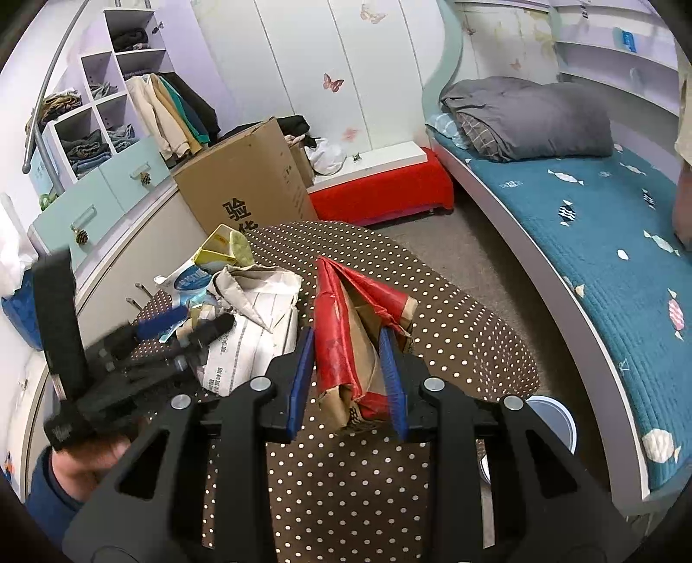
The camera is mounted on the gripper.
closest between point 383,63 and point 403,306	point 403,306
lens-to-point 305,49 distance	45.0 in
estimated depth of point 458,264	47.3 in
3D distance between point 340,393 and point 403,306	1.9 in
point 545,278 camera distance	23.8 in
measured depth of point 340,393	3.9 in
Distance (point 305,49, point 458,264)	57.4 in
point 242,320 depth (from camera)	9.3 in
